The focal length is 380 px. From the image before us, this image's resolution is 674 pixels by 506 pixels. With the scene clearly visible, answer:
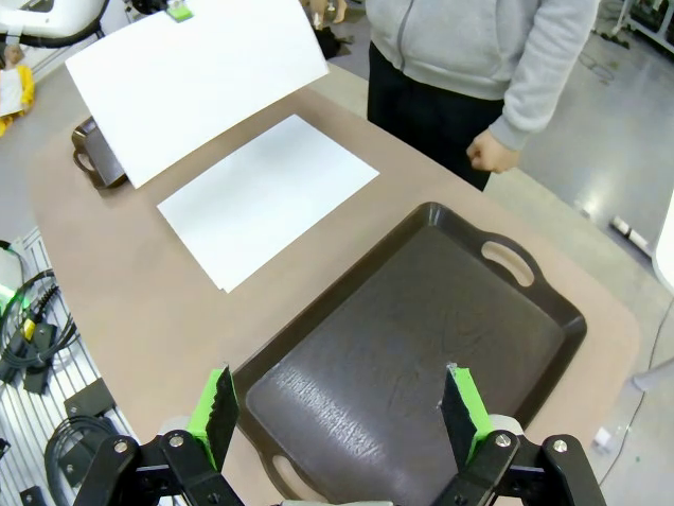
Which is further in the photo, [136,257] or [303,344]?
[136,257]

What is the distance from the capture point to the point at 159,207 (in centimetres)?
59.0

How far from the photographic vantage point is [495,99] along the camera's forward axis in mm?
656

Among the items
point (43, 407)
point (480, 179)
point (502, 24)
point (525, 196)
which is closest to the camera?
point (502, 24)

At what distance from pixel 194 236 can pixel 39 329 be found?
446 millimetres

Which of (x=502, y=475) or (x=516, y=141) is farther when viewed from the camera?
(x=516, y=141)

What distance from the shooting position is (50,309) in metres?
0.66

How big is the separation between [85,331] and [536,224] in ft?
5.67

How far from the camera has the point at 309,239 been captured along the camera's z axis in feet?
1.77

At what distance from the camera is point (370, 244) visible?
53.0 cm

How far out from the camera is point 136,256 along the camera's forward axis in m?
0.54

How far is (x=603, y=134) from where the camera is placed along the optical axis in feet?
6.35

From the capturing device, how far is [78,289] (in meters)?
0.52

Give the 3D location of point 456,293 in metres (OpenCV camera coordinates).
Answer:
(0.154, 0.052, 0.478)

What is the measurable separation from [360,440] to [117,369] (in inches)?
13.33

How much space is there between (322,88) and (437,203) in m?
1.88

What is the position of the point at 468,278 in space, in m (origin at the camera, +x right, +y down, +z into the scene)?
(0.175, 0.033, 0.488)

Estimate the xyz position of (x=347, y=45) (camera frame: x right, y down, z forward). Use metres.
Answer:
(0.070, -1.449, 2.413)

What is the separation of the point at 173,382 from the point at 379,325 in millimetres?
274

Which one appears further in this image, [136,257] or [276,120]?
[276,120]

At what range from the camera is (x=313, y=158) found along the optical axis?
62.0cm

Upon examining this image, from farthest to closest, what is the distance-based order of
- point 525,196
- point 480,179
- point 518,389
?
1. point 525,196
2. point 480,179
3. point 518,389

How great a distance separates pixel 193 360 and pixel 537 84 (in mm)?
654
